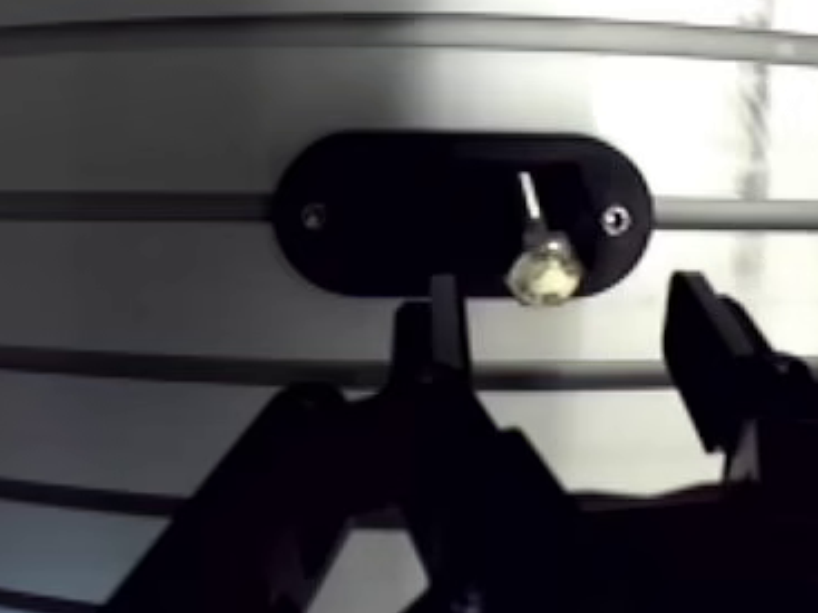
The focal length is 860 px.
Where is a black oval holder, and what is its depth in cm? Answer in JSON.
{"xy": [460, 210], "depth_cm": 22.4}
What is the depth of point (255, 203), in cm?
24.4
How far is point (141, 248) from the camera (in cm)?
24.2
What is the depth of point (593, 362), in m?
0.254
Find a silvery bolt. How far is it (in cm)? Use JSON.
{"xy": [542, 257], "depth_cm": 18.8}
